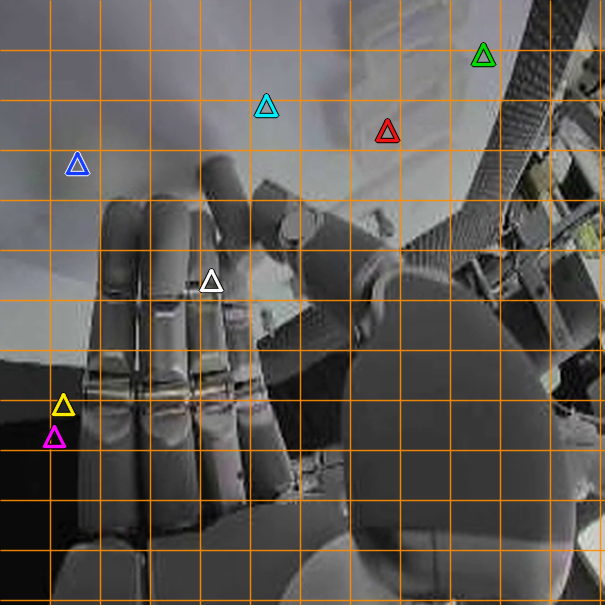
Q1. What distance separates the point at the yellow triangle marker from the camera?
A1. about 26.3 cm

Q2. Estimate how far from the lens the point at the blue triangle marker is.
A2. about 8.9 cm

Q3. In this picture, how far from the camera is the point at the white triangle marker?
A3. about 10.4 cm

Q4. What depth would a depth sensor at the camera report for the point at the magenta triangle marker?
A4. about 28.6 cm

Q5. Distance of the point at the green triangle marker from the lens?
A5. about 13.7 cm

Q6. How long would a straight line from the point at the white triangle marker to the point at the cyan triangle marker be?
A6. about 6.6 cm

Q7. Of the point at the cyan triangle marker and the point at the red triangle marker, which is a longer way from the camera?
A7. the point at the red triangle marker

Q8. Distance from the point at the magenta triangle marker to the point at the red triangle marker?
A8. about 43.8 cm

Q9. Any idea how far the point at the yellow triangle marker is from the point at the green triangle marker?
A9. about 44.3 cm

